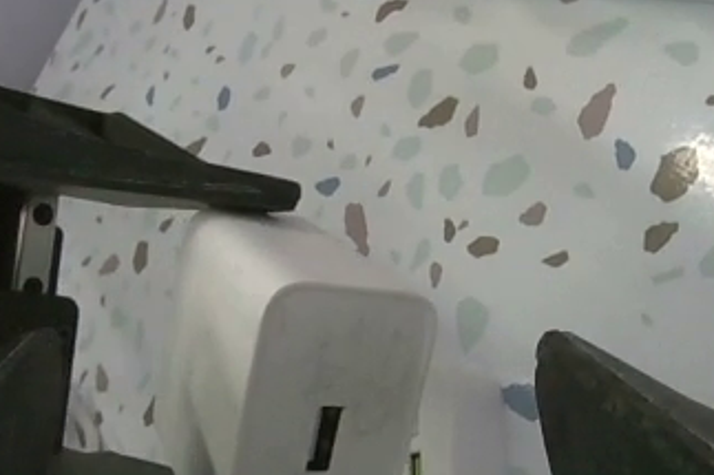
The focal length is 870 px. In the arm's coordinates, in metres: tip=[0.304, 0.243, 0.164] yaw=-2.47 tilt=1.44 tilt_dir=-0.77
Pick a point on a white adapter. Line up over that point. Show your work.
White adapter: at (299, 345)
Where the gripper would land: (296, 352)
Offset right in the image ≈ 0.009 m
Offset up in the image ≈ -0.003 m
Image right, in the arm's axes = (cos(yaw), sin(yaw)) = (cos(-2.47), sin(-2.47)) = (-0.783, -0.622)
Image up, in the arm's axes = (-sin(yaw), cos(yaw)) = (0.622, -0.783)
Move = offset right * image right + offset up * image up = 0.009 * (-0.783, -0.622) + (-0.003) * (0.622, -0.783) = (-0.009, -0.003) m
Goal = tip + move = (0.304, 0.243) + (-0.009, -0.003) = (0.295, 0.240) m
Distance to move = sqrt((-0.009)^2 + (-0.003)^2) = 0.009 m
Lined up before the move (within 0.02 m)? 0.009 < 0.02, so yes
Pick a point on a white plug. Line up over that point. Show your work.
White plug: at (456, 465)
Where the gripper would land: (296, 352)
Offset right in the image ≈ -0.062 m (measured in the arm's xy plane; from this camera angle, the point appears right of the landing spot)
Offset up in the image ≈ 0.016 m (measured in the arm's xy plane; from this camera angle, the point appears below the landing spot)
Image right, in the arm's axes = (cos(yaw), sin(yaw)) = (cos(-2.47), sin(-2.47)) = (-0.783, -0.622)
Image up, in the arm's axes = (-sin(yaw), cos(yaw)) = (0.622, -0.783)
Move = offset right * image right + offset up * image up = -0.062 * (-0.783, -0.622) + 0.016 * (0.622, -0.783) = (0.058, 0.026) m
Goal = tip + move = (0.304, 0.243) + (0.058, 0.026) = (0.362, 0.269) m
Distance to move = sqrt(0.058^2 + 0.026^2) = 0.064 m
Lined up before the move (within 0.02 m)? 0.064 >= 0.02, so no
